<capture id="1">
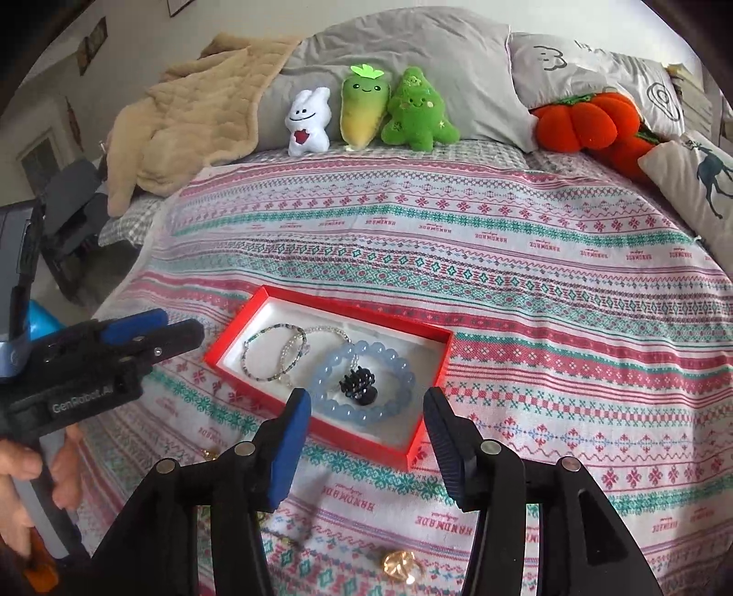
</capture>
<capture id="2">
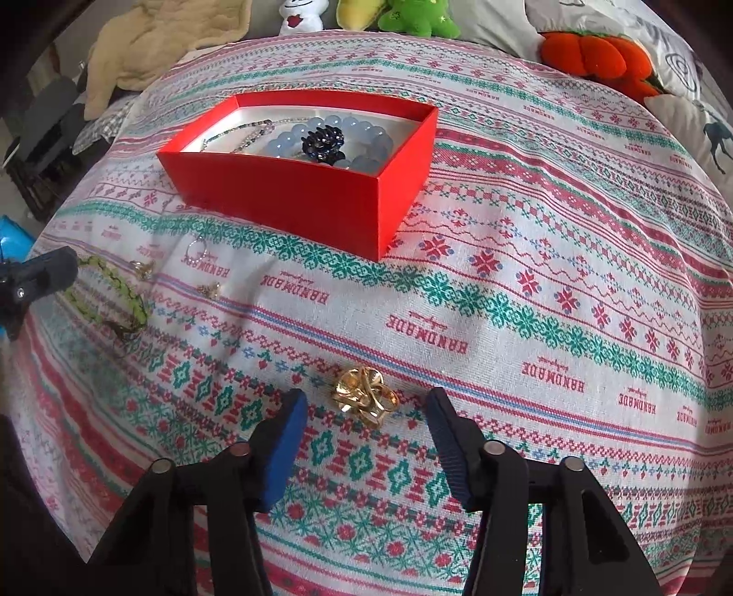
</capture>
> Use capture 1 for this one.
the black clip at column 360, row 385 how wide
To grasp the black clip at column 360, row 385, the gripper must open about 2.7 cm.
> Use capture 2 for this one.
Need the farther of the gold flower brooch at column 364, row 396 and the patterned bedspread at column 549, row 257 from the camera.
Comparing how far the gold flower brooch at column 364, row 396 and the patterned bedspread at column 549, row 257 are from the camera, the farther is the patterned bedspread.
